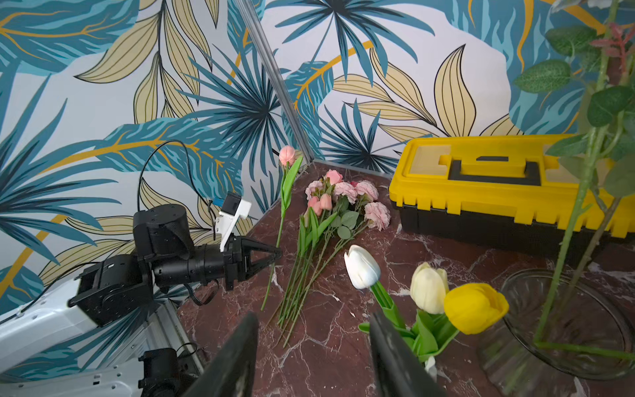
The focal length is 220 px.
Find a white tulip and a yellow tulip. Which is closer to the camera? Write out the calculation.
White tulip: at (362, 268), depth: about 24.3 cm
Yellow tulip: at (475, 306), depth: about 17.7 cm
Comparison: 17.7 < 24.3
Closer: yellow tulip
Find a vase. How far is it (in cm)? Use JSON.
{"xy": [526, 371], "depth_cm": 28.3}
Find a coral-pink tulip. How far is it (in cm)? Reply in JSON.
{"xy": [287, 153], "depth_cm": 45.6}
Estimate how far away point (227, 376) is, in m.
0.065
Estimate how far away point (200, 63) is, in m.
0.642
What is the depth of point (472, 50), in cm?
44.0
